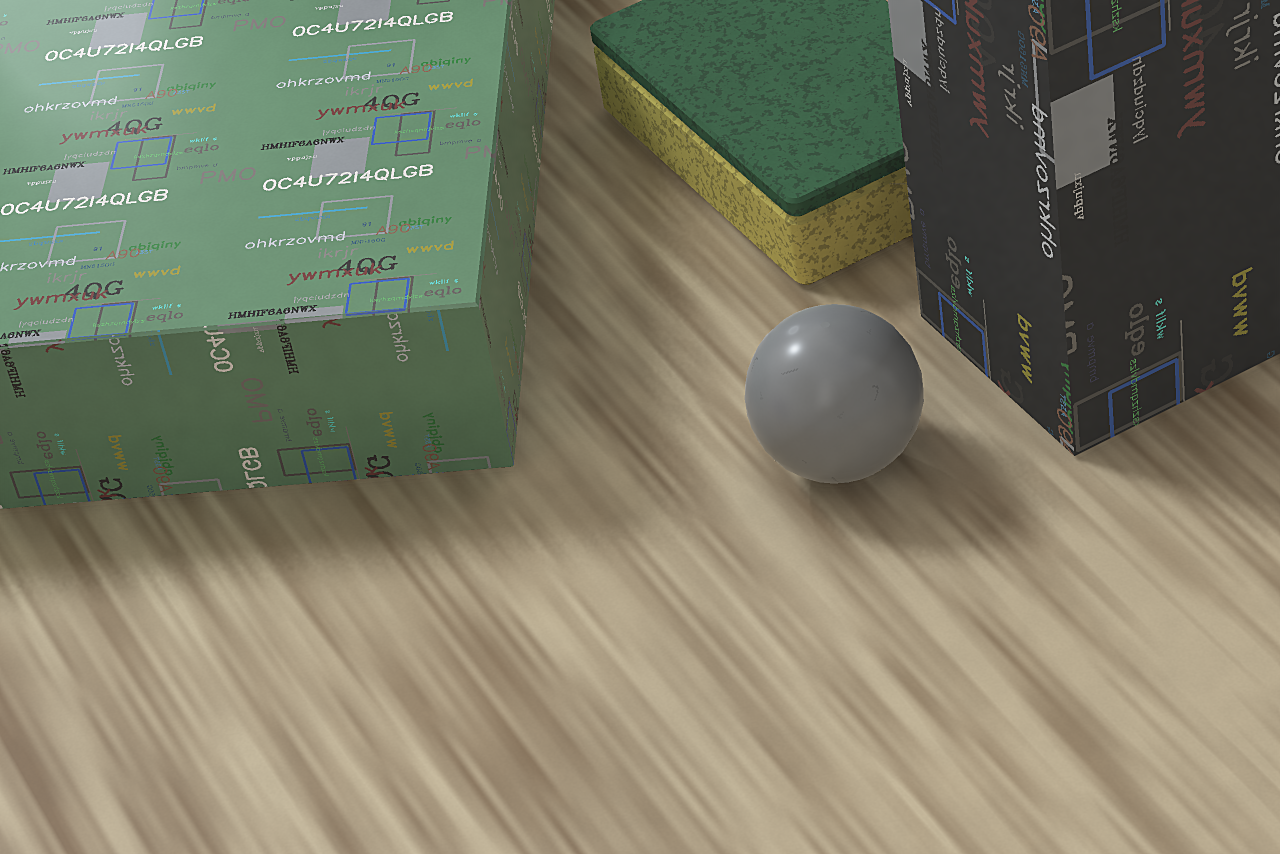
How far off is the sponge at <769, 117> from whoever took this picture in centimeters? Leave out the unit.
86.2
How far away from the viewer does the ball at <834, 393> sit in centimeters? Leave out the unit.
76.5
Find out if the spot at <590, 119> is farther than 41 centimeters from the camera
Yep
How far from the camera would you say the spot at <457, 656> is in centimeters? Leave out the unit.
76.8
What distance separates the spot at <510, 297> from the camera in centimeters? Leave out the unit.
83.3
